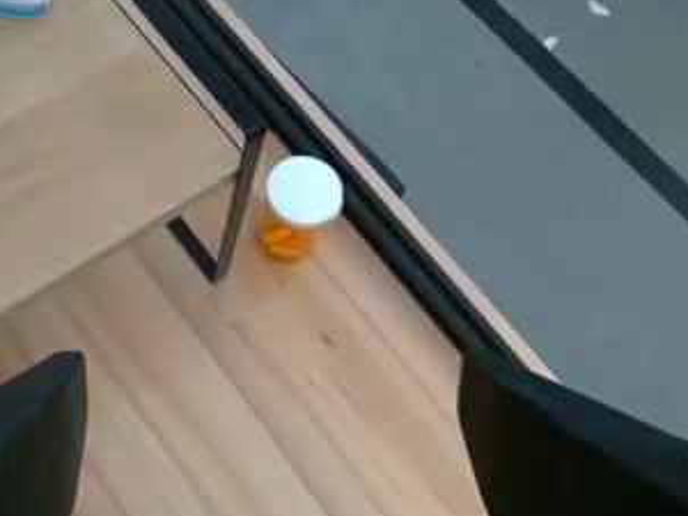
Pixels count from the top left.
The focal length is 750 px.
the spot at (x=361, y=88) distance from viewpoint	163 cm.
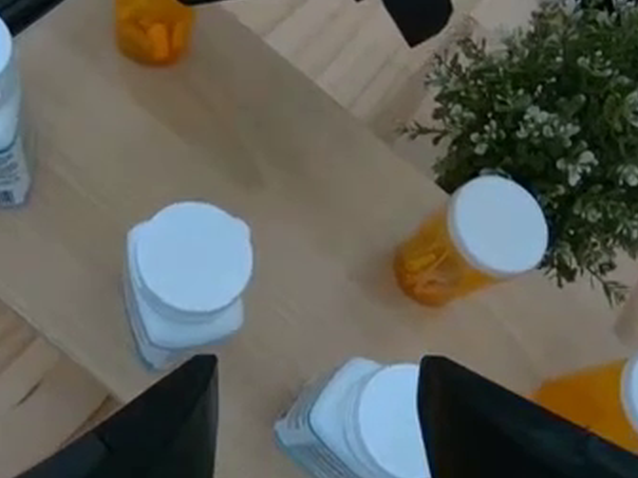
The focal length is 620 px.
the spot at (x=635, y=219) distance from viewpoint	36 cm.
